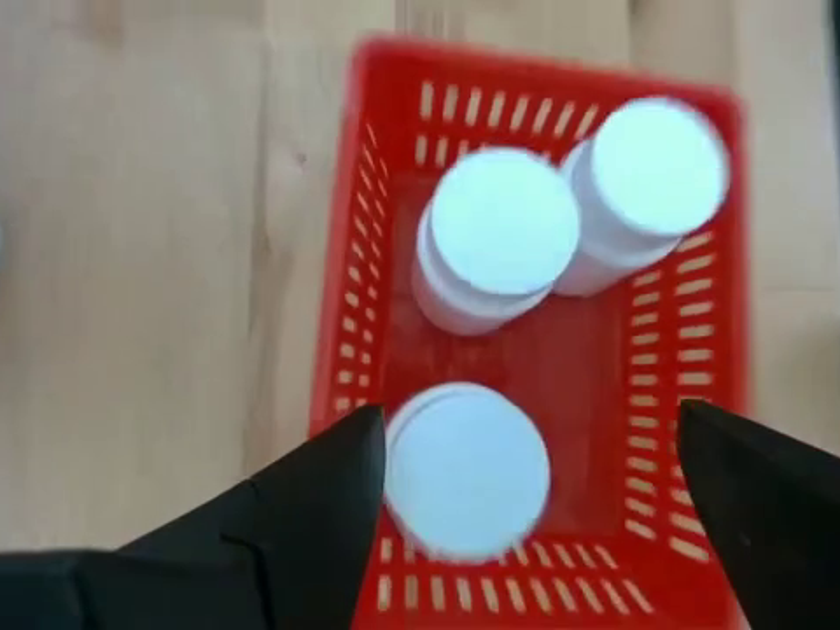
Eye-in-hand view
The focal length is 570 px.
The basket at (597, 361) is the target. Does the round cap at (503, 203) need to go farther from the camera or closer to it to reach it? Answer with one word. farther
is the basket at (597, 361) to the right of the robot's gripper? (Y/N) Y
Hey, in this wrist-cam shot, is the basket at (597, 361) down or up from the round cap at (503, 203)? down
